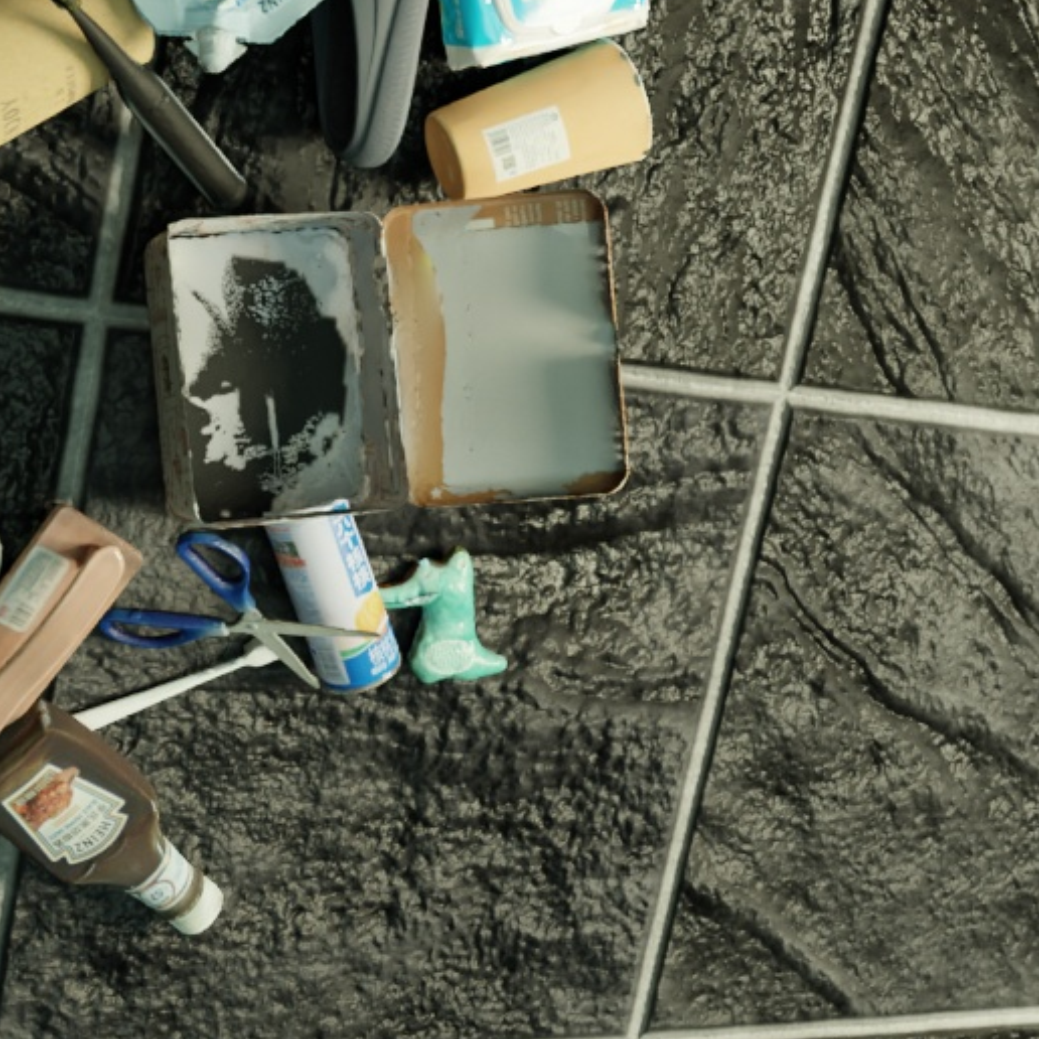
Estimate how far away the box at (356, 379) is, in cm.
106.3
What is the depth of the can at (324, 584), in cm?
114.9
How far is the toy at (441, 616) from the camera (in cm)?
120.3
